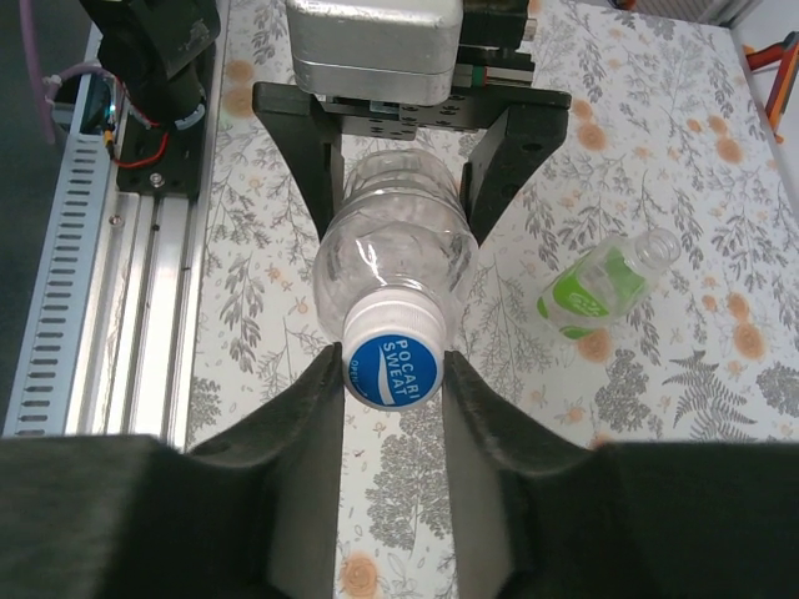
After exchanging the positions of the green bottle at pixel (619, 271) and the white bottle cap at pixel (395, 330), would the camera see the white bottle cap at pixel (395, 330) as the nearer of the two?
No
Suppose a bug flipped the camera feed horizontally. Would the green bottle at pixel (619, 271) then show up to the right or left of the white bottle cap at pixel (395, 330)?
Left
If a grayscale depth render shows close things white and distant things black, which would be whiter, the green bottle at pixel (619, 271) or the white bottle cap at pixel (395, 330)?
The white bottle cap
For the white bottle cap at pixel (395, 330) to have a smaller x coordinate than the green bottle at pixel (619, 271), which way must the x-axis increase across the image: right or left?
Right
